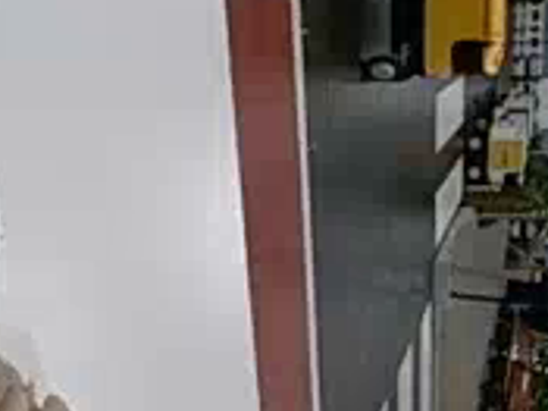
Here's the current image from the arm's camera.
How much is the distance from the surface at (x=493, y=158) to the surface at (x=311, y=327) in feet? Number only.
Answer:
19.9
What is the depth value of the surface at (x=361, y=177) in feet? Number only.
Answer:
13.9
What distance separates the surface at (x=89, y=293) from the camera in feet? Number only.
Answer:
1.2
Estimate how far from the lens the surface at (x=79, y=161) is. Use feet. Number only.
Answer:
1.2
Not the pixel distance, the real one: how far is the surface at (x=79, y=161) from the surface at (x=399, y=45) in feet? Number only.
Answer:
12.9
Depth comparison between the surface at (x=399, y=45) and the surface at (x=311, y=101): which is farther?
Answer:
surface at (x=399, y=45)
